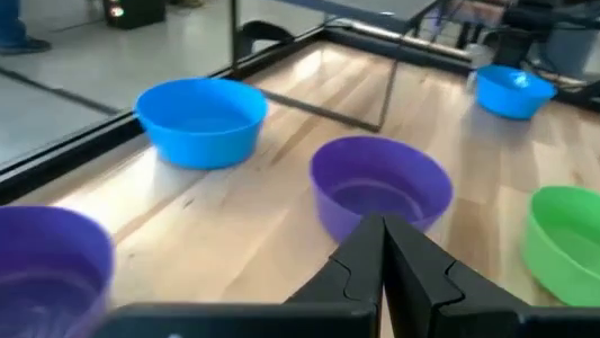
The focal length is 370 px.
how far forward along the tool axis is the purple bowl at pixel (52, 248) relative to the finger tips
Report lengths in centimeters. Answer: About 9.4 cm, forward only.
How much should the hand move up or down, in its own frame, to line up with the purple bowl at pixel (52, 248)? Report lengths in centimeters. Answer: The gripper should go 6.4 cm down.
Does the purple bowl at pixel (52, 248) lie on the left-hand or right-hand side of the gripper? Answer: It's left for the purple bowl at pixel (52, 248).
